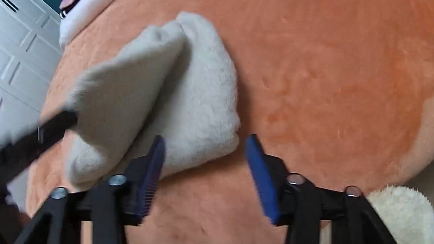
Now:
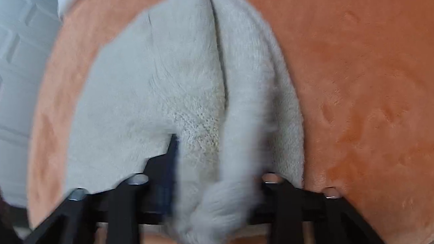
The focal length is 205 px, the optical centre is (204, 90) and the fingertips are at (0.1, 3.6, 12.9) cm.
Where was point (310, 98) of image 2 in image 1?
[254, 74]
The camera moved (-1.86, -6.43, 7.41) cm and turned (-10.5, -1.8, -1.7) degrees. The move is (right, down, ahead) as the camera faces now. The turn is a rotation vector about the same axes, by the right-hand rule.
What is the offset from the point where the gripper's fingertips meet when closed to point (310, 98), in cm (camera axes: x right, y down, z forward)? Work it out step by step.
Same point in image 1: (254, 74)
Lens distortion: large, but it mostly cancels out here
Without the rotation = (254, 74) rotated by (10.5, 1.8, 1.7) degrees = (264, 37)
Shift in y = 37 − 98 = -61 px
Pixels from centre = 37 − 90 = -53 px
Depth = (focal length × move down − pixels from centre × move ahead) ÷ shift = (205 × (-6.43) − (-53) × 7.41) ÷ (-61) = (-1318.15 − (-392.73)) ÷ (-61) = -925.42 ÷ (-61) = 15.2 cm
Right of the camera ≈ 8.7 cm
Down from the camera ≈ 0.7 cm
From the fingertips = (right, down, depth) − fingertips = (8.7, 0.7, 15.2) − (0.1, 3.6, 12.9) = (8.6, -2.9, 2.3) cm
Would the fingertips close on that exact spot? no
